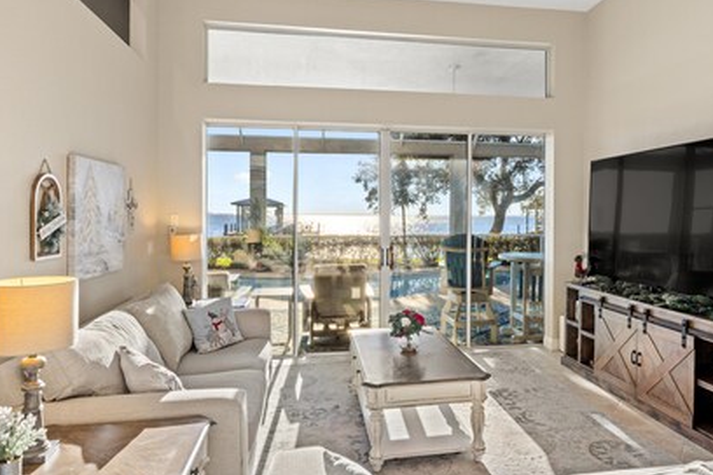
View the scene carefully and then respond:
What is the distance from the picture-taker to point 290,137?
5216mm

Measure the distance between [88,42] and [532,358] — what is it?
175 inches

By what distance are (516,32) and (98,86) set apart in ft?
12.9

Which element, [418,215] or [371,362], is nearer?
[371,362]

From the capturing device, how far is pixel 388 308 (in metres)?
5.41

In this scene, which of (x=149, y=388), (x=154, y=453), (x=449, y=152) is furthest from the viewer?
(x=449, y=152)

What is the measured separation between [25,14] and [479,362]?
13.8 ft

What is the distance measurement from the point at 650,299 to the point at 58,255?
12.6 feet

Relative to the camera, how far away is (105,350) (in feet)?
8.14

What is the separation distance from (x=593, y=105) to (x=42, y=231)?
193 inches

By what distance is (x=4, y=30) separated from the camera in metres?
2.43

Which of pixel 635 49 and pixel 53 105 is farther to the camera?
pixel 635 49

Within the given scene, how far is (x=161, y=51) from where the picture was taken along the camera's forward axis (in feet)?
16.4

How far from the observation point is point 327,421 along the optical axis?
3600 millimetres

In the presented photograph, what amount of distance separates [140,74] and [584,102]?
430cm

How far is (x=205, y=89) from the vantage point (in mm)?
5081

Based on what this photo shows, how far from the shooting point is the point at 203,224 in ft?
16.9

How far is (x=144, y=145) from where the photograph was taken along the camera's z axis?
464cm

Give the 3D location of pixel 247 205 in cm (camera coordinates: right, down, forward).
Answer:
(-104, -32, 525)

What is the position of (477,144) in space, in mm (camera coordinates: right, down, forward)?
(1283, -980, 5394)

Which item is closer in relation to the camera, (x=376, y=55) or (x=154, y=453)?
(x=154, y=453)

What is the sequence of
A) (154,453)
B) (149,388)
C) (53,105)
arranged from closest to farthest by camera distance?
1. (154,453)
2. (149,388)
3. (53,105)

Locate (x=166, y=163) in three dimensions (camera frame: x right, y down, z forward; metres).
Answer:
(-1.74, -0.69, 5.05)
